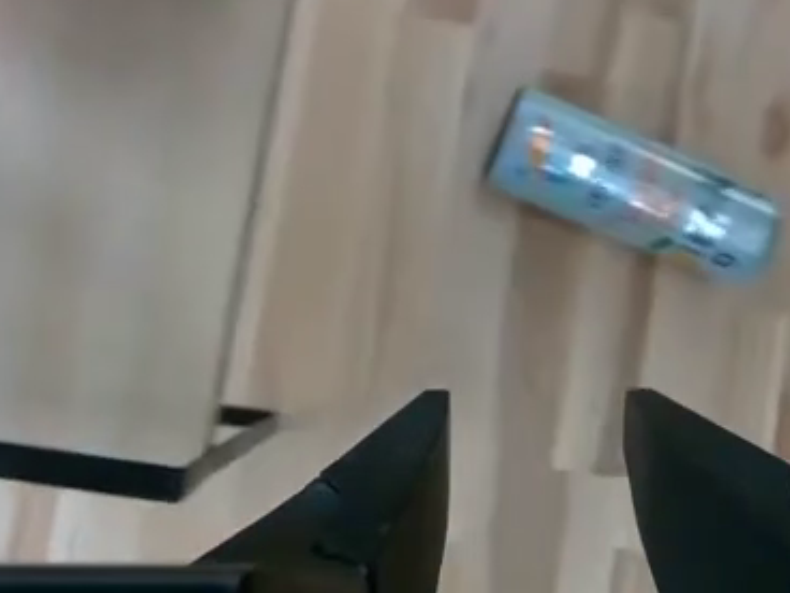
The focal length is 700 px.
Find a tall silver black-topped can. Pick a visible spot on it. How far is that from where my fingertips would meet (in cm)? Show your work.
Where the fingertips would meet: at (545, 424), depth ~ 11.0 cm
Tall silver black-topped can: at (608, 179), depth ~ 36.4 cm
Forward = object depth - fingertip depth = 36.4 - 11.0 = 25.4 cm
Right of the fingertips ~ 5.7 cm
Down from the fingertips ~ -8.3 cm
Distance = sqrt(forward**2 + right**2 + down**2) = sqrt(25.4**2 + 5.7**2 + (-8.3)**2) = 27.3 cm
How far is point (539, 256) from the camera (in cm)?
41.1
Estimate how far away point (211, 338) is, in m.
0.25
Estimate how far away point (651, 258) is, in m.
0.42
